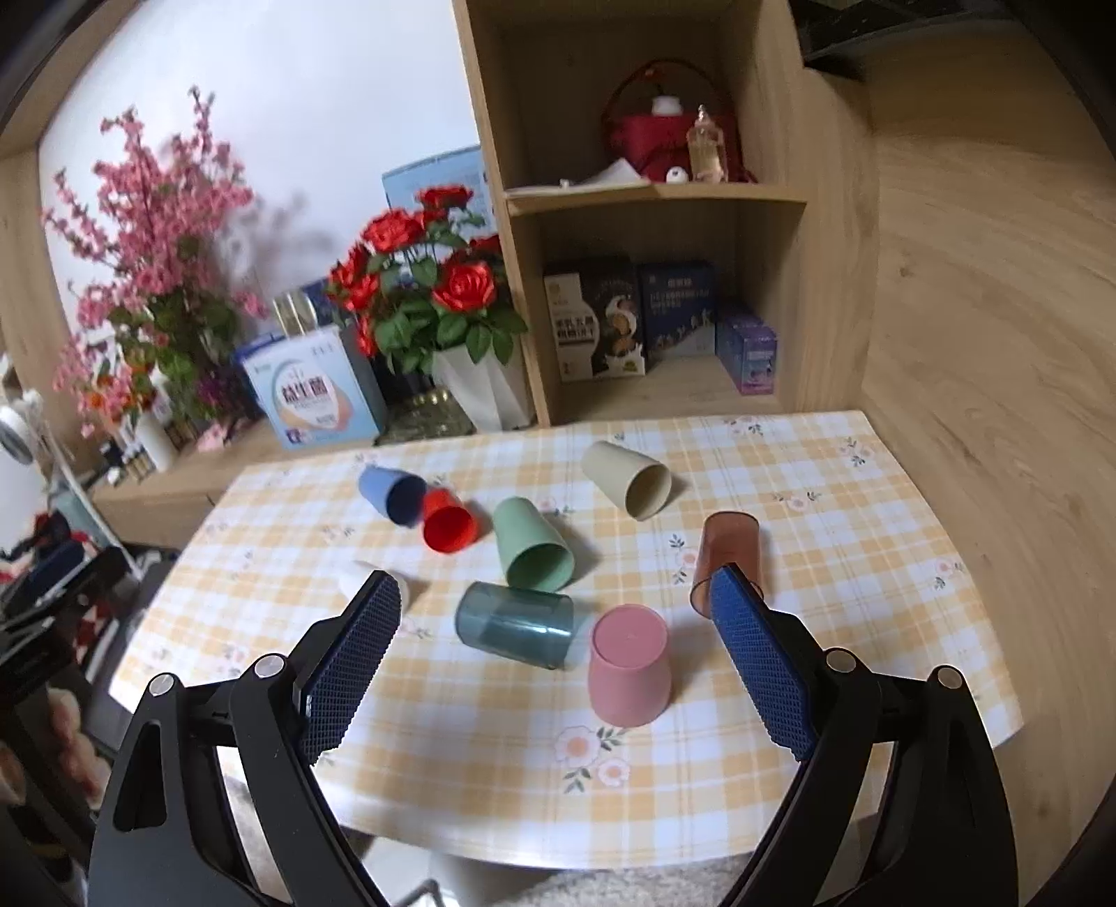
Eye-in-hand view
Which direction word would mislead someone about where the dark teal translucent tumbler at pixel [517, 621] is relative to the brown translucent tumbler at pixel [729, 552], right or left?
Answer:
right
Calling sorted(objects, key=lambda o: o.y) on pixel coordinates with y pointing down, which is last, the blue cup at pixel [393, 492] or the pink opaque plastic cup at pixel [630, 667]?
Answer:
the pink opaque plastic cup
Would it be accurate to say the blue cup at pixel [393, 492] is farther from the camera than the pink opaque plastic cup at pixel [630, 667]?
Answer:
yes
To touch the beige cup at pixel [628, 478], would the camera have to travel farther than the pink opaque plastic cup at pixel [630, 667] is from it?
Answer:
yes
